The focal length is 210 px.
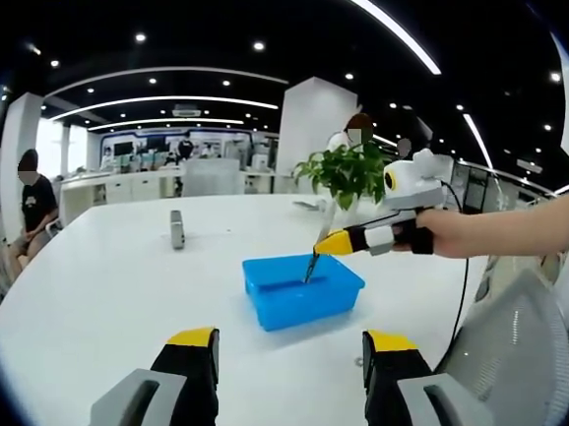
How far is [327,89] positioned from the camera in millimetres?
2824

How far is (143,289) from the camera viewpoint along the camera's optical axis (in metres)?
0.28

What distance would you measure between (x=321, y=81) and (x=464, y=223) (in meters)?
3.34

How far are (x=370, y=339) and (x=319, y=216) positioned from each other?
2.560 feet

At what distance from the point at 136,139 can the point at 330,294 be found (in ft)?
18.77

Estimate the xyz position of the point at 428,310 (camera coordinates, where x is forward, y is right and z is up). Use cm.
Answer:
(28.7, 27.0, -17.7)

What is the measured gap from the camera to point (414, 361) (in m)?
0.06

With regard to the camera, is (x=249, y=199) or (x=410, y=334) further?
(x=249, y=199)

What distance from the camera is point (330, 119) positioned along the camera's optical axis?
9.702 ft

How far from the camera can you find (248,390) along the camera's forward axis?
15.5 centimetres

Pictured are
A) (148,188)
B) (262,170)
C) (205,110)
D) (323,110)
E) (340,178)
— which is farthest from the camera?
(205,110)

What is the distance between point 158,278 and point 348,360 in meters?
0.35

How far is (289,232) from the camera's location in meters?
0.65

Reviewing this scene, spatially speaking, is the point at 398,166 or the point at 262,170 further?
the point at 262,170

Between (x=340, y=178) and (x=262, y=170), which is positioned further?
(x=262, y=170)

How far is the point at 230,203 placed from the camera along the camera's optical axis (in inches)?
37.83

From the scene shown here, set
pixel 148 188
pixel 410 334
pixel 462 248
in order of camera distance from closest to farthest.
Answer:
pixel 462 248 → pixel 410 334 → pixel 148 188

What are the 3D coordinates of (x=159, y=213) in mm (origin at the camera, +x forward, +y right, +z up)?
(723, -497, 9)

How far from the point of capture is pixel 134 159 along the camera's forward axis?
157.70 inches

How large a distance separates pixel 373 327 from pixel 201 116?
5446 millimetres

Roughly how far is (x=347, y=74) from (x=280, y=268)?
3.49 m

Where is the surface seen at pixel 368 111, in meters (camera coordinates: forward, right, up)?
(3.730, 1.722, 2.161)

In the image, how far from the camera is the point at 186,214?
72.4 centimetres
